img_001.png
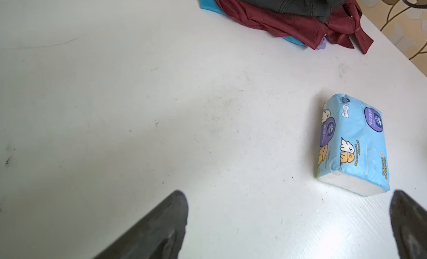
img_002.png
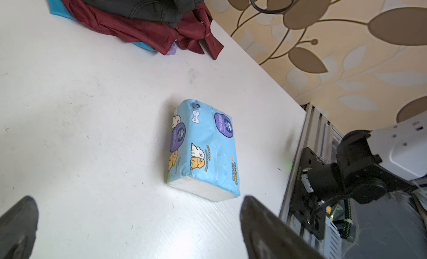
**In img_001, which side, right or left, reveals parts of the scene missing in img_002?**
left

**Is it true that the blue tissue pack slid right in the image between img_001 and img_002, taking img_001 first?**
no

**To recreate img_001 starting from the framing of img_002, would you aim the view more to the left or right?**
left

